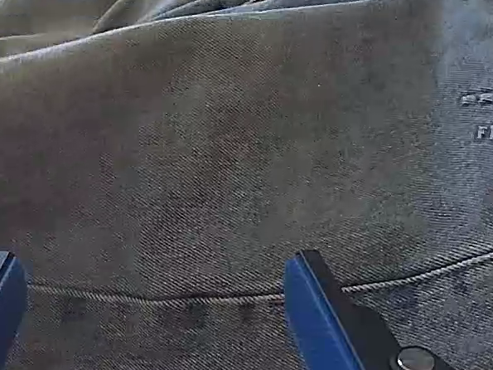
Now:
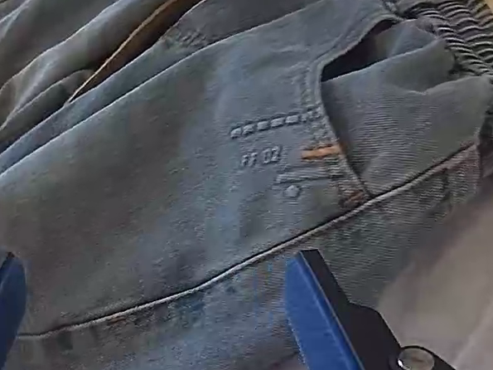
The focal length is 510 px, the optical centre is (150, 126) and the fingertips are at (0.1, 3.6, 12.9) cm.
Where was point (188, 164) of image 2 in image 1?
[402, 123]
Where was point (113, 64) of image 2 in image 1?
out of view
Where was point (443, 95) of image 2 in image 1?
out of view
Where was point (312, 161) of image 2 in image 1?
out of view
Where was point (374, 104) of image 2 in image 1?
out of view
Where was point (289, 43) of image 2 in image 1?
out of view
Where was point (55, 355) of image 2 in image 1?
[173, 333]
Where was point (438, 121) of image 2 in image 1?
out of view
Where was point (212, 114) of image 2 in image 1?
[435, 71]
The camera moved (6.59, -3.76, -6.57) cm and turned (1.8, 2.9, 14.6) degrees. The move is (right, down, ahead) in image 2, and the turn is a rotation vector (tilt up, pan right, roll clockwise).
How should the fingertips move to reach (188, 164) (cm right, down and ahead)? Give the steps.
In image 1: (402, 123)
Lens distortion: too large to triangulate
Depth ≈ 24.3 cm
Right of the camera = (x − centre x) × depth / focal length = (188 − 150) × 24.3 / 510 = 1.8 cm
Down from the camera = (y − centre y) × depth / focal length = (164 − 126) × 24.3 / 510 = 1.8 cm
From the fingertips = (right, down, depth) − fingertips = (1.8, 1.8, 24.3) − (0.1, 3.6, 12.9) = (1.7, -1.8, 11.4) cm
If I closed now, would that point be between the fingertips? no
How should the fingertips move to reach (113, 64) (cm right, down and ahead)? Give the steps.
In image 1: out of view, so can't triangulate
Depth ≈ 32.4 cm
Right of the camera = (x − centre x) × depth / focal length = (113 − 150) × 32.4 / 510 = -2.4 cm
Down from the camera = (y − centre y) × depth / focal length = (64 − 126) × 32.4 / 510 = -3.9 cm
From the fingertips = (right, down, depth) − fingertips = (-2.4, -3.9, 32.4) − (0.1, 3.6, 12.9) = (-2.5, -7.5, 19.5) cm
If I closed now, would that point be between the fingertips? no
